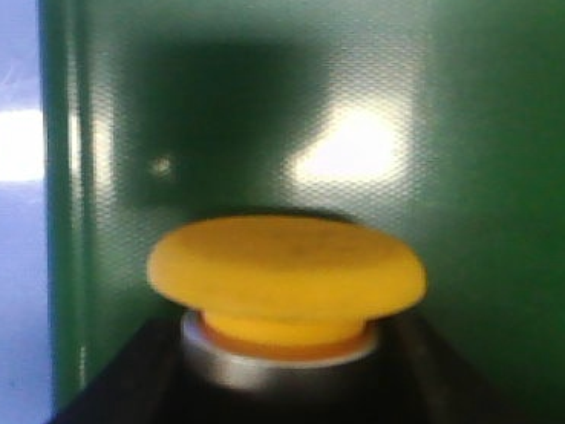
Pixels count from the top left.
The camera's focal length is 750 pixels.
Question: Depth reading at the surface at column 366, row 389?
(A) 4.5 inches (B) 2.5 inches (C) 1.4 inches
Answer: A

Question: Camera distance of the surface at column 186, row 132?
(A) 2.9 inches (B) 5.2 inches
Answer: B

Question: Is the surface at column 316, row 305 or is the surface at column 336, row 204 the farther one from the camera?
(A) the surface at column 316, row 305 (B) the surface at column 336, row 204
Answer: B

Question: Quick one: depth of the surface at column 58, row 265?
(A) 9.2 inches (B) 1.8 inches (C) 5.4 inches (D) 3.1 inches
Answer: C

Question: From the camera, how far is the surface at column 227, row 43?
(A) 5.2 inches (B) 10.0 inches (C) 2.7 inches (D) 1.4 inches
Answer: A

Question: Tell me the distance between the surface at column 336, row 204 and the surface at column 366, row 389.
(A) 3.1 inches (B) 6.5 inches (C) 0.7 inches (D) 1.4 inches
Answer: D

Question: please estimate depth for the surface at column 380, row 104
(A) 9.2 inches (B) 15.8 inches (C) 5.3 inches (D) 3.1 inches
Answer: C

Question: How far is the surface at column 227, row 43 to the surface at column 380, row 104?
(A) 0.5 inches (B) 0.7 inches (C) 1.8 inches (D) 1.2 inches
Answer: D

